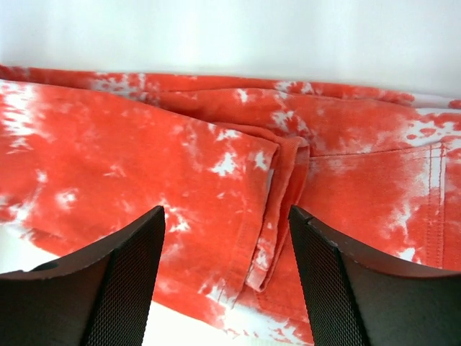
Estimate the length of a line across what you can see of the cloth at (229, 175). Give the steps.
True span ≈ 22.3 cm
Edge pixels: (223, 328), (234, 77)
Span in the image = √((234 - 223)² + (328 - 77)²) = 251 px
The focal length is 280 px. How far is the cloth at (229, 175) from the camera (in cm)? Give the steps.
Distance from the camera = focal length · true span / span in the image = 280 · 22.3 / 251 = 24.9 cm
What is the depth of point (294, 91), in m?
0.236
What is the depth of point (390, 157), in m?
0.206
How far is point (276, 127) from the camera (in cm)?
23.2
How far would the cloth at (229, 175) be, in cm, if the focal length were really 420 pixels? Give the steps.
Distance from the camera = focal length · true span / span in the image = 420 · 22.3 / 251 = 37.3 cm
